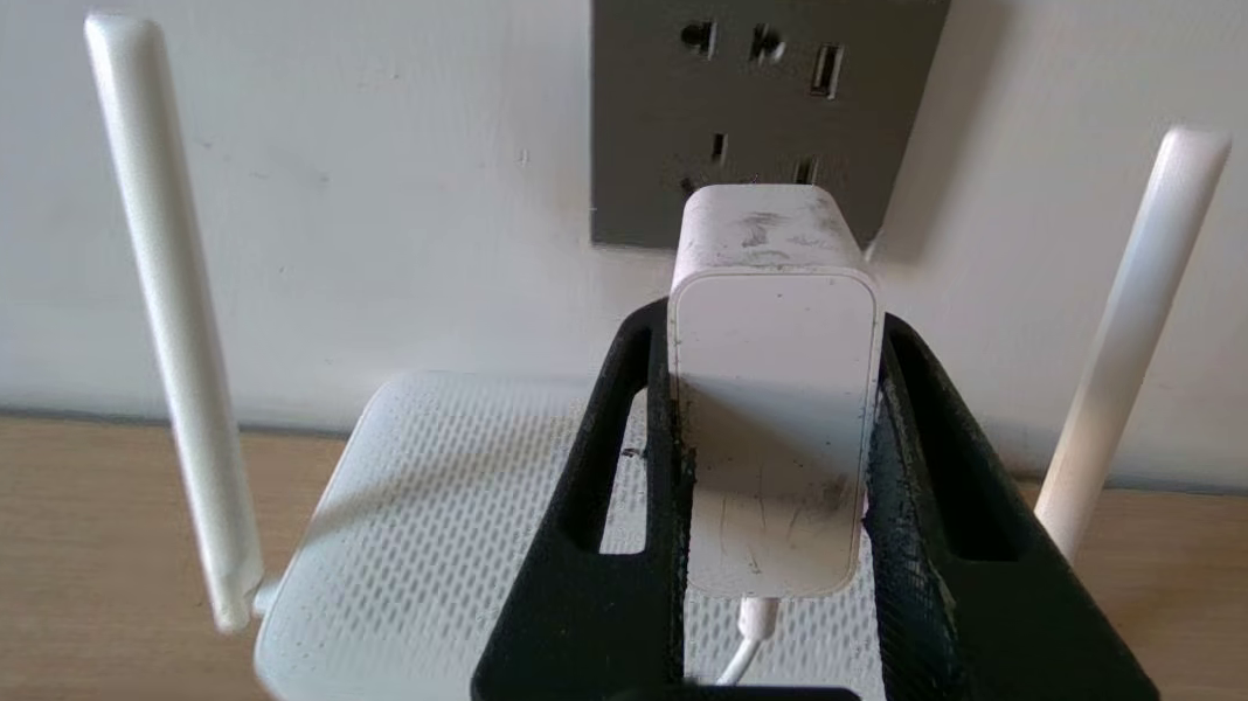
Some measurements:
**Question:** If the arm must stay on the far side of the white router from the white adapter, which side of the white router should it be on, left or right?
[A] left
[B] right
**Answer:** [A]

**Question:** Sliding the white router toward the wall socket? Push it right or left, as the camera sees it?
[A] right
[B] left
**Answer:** [A]

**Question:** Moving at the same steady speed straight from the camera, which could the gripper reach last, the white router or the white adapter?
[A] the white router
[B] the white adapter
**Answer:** [A]

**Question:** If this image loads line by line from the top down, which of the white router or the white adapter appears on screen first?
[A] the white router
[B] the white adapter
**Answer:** [B]

